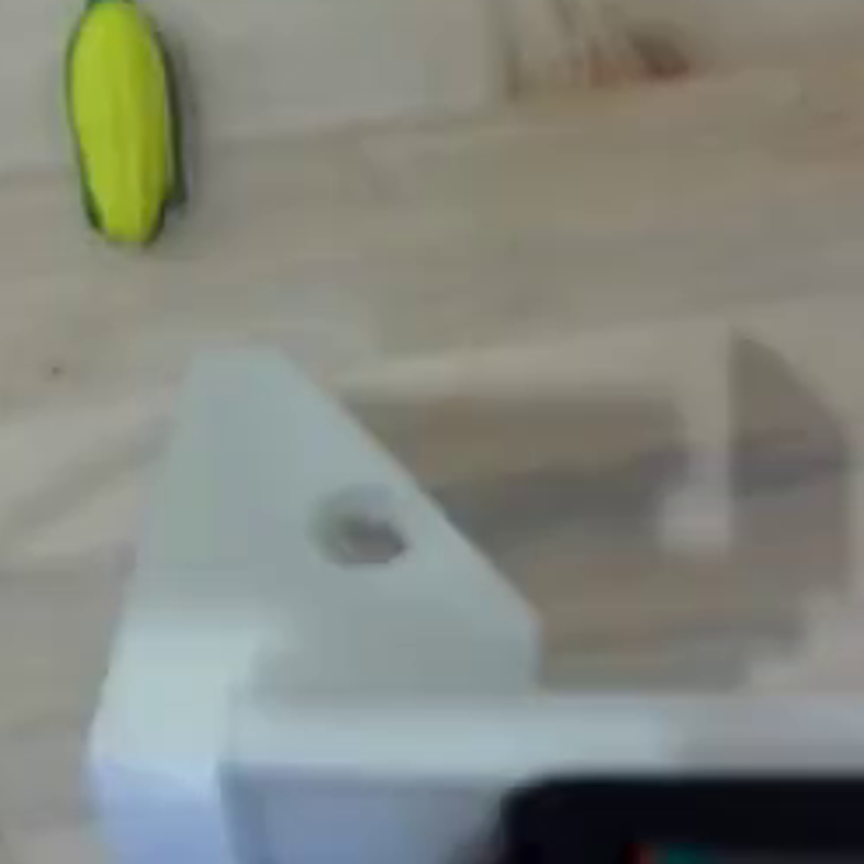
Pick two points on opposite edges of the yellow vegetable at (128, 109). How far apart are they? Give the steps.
Actual size ≈ 3.7 cm
Endpoints: (72, 114), (176, 105)
Size in the image = √((176 - 72)² + (114 - 105)²) = 104 px
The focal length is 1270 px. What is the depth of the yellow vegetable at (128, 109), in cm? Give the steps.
Distance from the camera = focal length · actual size / size in the image = 1270 · 3.7 / 104 = 45.2 cm
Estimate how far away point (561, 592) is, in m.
0.462
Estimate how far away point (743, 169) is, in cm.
51.0
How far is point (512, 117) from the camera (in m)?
0.508
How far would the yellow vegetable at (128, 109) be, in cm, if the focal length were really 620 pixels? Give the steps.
Distance from the camera = focal length · actual size / size in the image = 620 · 3.7 / 104 = 22.1 cm
